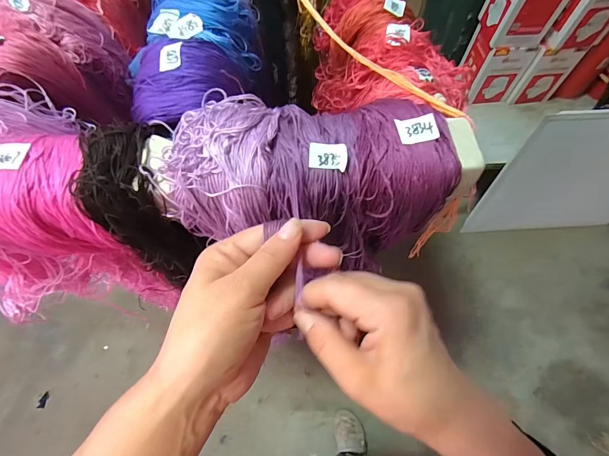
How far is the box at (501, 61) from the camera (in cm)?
103.5
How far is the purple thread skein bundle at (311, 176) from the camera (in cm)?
28.0
